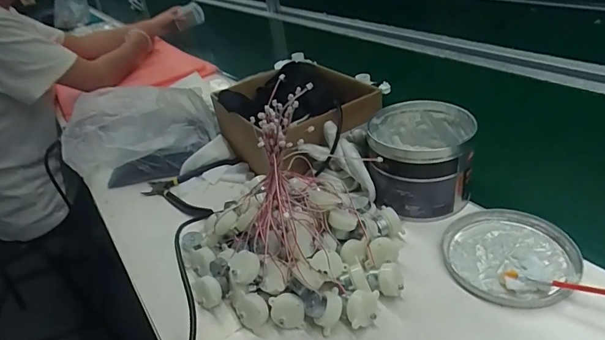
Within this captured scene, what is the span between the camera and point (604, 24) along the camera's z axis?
3.658 ft

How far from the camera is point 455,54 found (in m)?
0.956

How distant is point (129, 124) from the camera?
61.1 cm

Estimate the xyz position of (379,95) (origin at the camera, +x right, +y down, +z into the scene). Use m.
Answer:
(0.108, -0.105, 0.578)

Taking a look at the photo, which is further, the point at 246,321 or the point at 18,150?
the point at 18,150

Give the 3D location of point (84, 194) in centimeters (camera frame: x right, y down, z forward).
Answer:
(-53.7, 6.1, 101.2)

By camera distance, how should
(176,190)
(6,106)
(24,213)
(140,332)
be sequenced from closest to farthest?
(176,190), (6,106), (24,213), (140,332)

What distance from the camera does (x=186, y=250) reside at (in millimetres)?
480

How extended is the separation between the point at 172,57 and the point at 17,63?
393mm

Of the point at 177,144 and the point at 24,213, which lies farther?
the point at 24,213

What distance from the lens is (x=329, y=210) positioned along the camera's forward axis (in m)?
0.456

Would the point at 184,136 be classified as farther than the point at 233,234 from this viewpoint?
Yes

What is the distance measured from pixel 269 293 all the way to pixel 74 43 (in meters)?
0.993

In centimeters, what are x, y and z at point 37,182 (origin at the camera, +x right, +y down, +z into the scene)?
(-60.3, 2.9, 93.6)

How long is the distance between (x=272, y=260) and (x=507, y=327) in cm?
22.8

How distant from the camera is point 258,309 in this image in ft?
1.291

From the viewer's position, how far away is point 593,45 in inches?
45.64

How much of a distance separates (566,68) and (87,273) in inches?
49.92

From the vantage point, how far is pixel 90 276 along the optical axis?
3.709 ft

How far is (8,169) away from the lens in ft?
3.003

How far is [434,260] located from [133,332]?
3.312 ft

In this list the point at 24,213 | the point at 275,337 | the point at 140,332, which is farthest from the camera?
the point at 140,332

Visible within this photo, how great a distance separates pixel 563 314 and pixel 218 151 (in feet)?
1.587
